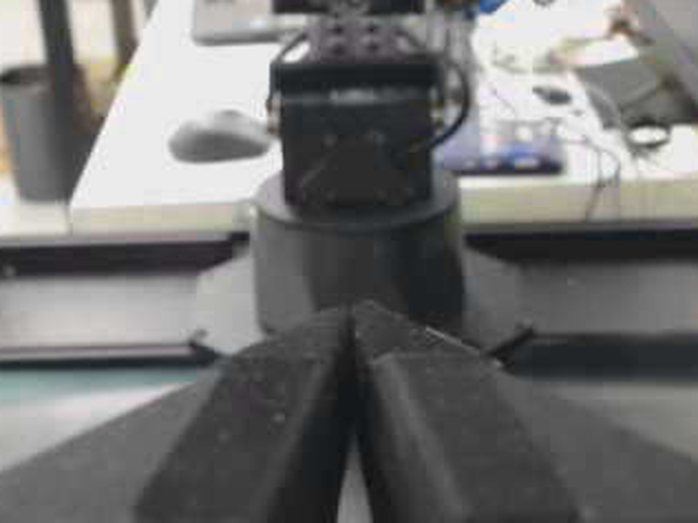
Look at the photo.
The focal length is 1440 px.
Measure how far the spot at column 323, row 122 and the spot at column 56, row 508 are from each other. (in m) approx. 0.657 m
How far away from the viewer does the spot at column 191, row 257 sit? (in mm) approx. 927 mm
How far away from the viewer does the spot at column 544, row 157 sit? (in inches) approx. 47.1 in
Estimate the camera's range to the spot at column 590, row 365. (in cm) approx. 77.4 cm
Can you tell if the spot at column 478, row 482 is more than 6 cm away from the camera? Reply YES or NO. YES
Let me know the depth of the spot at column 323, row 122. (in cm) approx. 74.0 cm
